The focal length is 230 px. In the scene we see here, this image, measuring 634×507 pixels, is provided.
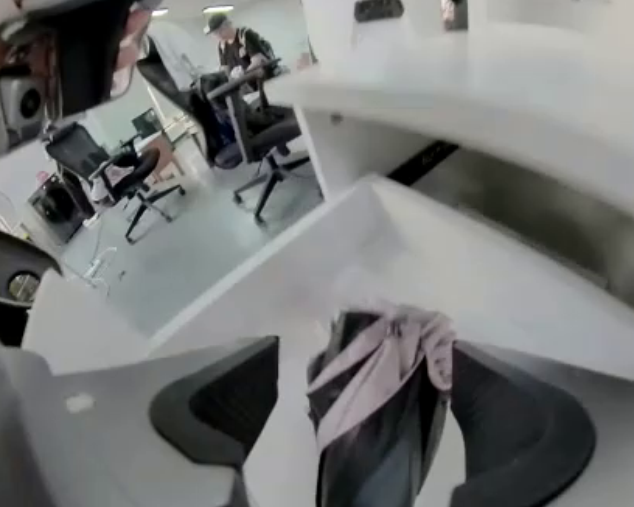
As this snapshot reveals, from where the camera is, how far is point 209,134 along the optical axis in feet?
3.499

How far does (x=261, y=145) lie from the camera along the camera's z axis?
3.326ft

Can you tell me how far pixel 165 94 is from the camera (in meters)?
0.894

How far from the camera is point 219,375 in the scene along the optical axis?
0.194ft

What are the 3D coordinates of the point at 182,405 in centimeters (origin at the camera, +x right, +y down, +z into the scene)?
(-3.1, 3.4, 4.7)

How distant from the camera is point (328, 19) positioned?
584 millimetres

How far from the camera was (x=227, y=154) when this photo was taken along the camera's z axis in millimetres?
1074

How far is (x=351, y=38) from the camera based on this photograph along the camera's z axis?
0.606m

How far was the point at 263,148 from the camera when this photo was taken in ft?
3.371

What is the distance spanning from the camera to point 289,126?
1.038 meters
